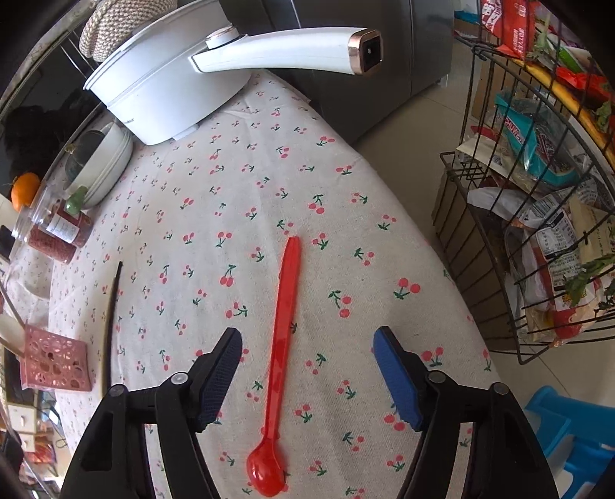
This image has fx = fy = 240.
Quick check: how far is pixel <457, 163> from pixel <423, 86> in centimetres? 60.5
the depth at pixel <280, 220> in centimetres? 17.7
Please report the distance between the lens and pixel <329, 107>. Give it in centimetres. 41.5
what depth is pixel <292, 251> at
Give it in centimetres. 16.2
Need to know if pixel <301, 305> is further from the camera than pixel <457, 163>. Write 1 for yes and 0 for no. 0
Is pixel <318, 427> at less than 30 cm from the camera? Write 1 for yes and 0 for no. 1
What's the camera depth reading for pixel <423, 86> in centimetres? 56.4
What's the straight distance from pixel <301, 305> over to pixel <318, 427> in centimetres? 7.9
